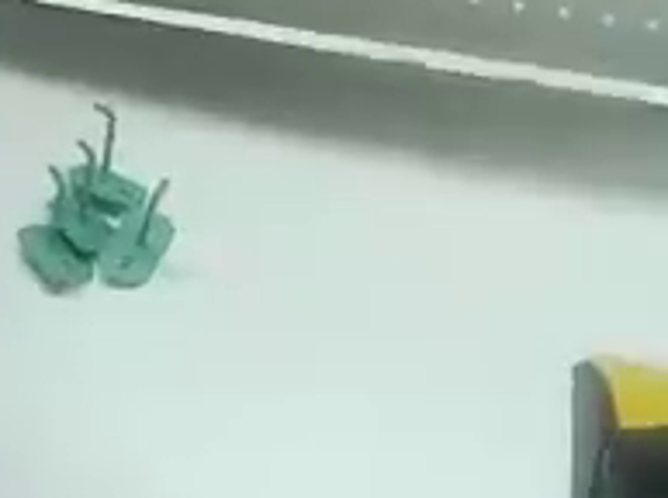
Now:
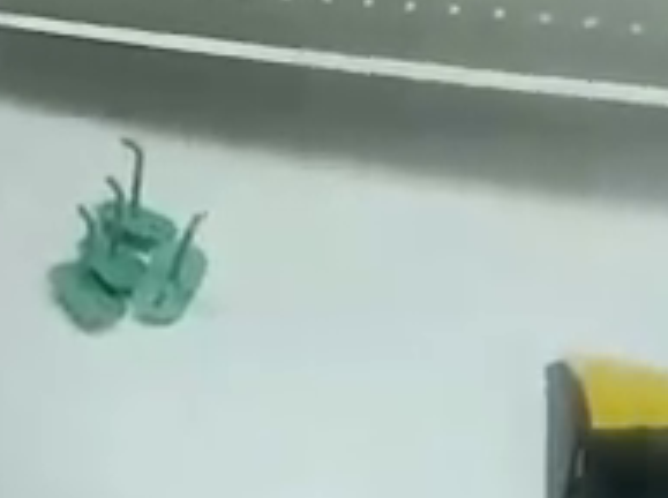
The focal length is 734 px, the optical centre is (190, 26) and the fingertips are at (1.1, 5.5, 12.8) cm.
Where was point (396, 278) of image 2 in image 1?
[365, 253]
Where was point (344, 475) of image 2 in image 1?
[307, 443]
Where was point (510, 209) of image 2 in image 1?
[484, 193]
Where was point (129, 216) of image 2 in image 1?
[99, 180]
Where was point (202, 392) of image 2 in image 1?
[166, 357]
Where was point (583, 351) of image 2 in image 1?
[606, 350]
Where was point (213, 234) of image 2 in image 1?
[179, 200]
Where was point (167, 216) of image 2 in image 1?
[136, 181]
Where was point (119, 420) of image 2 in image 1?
[83, 382]
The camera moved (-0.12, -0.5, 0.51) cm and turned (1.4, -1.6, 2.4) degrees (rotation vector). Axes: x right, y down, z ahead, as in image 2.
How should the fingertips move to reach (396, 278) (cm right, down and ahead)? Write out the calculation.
Match in image 1: (365, 253)
Lens distortion: too large to triangulate
Estimated depth ≈ 30.7 cm
Right of the camera ≈ 9.2 cm
Down from the camera ≈ 11.3 cm
From the fingertips = (right, down, depth) - fingertips = (9.2, 11.3, 30.7) - (1.1, 5.5, 12.8) = (8.1, 5.8, 17.9) cm
Between the fingers? no
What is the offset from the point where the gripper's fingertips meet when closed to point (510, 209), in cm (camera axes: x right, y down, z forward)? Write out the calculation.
Match in image 1: (484, 193)
Lens distortion: too large to triangulate
Estimated depth ≈ 32.4 cm
Right of the camera ≈ 15.5 cm
Down from the camera ≈ 8.8 cm
From the fingertips = (right, down, depth) - fingertips = (15.5, 8.8, 32.4) - (1.1, 5.5, 12.8) = (14.4, 3.3, 19.6) cm
Between the fingers? no
